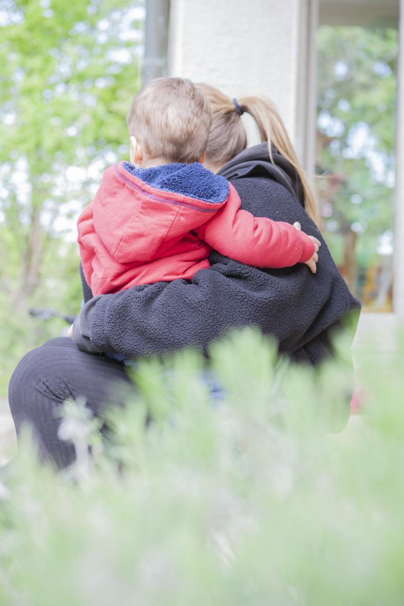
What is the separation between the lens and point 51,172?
8273mm

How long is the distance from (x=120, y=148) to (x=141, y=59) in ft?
14.8

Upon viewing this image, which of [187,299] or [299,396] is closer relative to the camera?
[299,396]

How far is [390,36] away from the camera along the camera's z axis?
575 cm

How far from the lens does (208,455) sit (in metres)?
0.48

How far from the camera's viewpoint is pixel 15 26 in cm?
784

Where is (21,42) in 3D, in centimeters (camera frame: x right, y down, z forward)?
(-226, -327, 800)

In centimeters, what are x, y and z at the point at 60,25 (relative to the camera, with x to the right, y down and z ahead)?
(-176, -344, 790)

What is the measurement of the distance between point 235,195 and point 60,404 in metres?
0.69

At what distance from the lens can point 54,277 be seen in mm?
8555

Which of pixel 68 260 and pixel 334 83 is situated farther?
pixel 68 260

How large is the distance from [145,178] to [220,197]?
22cm

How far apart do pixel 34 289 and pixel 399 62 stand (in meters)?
5.72

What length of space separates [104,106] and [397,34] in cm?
360

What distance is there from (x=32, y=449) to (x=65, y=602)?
0.12 m

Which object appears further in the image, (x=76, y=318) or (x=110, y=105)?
(x=110, y=105)

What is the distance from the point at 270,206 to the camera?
1.69 metres

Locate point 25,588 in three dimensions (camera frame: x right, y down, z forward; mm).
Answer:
(-112, 182, 406)

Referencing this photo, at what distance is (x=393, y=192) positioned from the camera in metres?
5.92

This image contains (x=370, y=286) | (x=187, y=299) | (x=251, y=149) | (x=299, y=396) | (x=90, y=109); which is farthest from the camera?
(x=90, y=109)

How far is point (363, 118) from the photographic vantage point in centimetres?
642

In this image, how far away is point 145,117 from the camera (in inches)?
71.4

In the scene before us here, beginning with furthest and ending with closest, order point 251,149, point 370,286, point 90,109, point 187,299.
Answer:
point 90,109 > point 370,286 > point 251,149 > point 187,299
